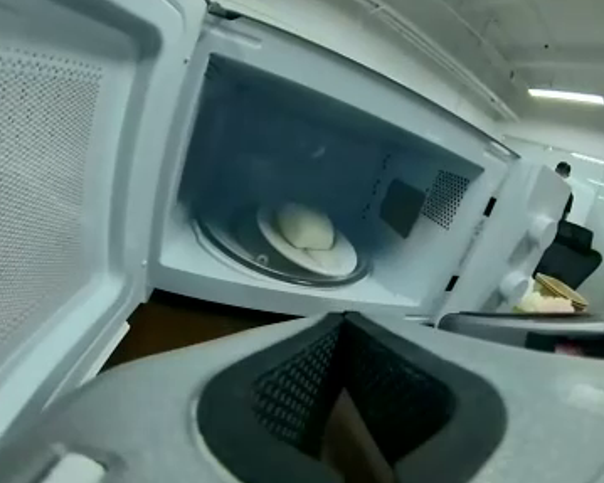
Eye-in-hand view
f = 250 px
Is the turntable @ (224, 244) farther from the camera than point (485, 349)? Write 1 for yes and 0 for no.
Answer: 1
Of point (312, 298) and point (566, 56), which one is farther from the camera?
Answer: point (566, 56)
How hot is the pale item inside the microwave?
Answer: Can't tell from a photo.
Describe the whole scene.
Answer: A white microwave stands with its door open to the left, and a pale rounded item rests on a white dish on the glass turntable inside. The gripper, grey with dark textured pads, fills the bottom of the view. In the background on the right are a dark chair, part of a person and a ceiling light in a white room.
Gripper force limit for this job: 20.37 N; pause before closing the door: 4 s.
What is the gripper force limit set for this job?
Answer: 20.37 N
